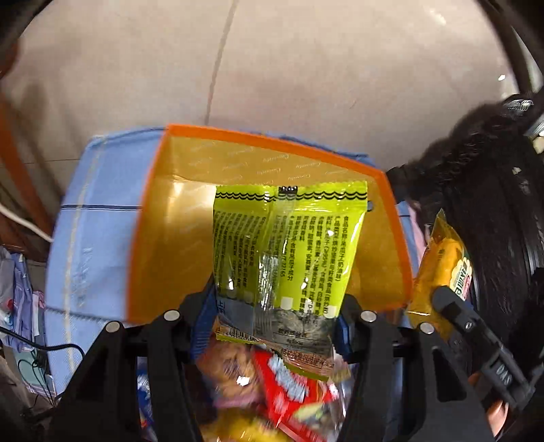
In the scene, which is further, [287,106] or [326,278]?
[287,106]

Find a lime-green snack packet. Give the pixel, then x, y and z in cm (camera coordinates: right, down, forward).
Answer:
[289, 251], at (0.8, 1.0, 8.0)

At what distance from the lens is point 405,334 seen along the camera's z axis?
2.47 inches

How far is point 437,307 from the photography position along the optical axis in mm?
136

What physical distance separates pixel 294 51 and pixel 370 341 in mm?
308

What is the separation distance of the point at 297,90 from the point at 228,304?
1.002ft

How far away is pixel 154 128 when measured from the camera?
298 millimetres

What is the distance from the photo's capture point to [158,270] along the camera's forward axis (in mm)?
237

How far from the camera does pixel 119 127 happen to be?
0.271 meters

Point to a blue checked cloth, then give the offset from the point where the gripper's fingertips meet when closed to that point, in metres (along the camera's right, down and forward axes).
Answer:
(95,245), offset (-0.245, -0.006, 0.087)

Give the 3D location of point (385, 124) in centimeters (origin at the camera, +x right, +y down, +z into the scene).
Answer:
(22.7, -19.7, 33.0)

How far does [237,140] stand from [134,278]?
0.190m

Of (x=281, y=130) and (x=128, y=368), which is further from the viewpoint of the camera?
(x=281, y=130)

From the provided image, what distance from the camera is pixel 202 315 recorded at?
0.077m

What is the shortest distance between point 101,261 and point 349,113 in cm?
45.4

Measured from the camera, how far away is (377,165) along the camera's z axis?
453mm

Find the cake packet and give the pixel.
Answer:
(438, 268)

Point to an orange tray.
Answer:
(270,142)

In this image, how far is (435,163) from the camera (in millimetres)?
315

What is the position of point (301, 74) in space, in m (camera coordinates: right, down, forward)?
(0.045, -0.216, 0.242)
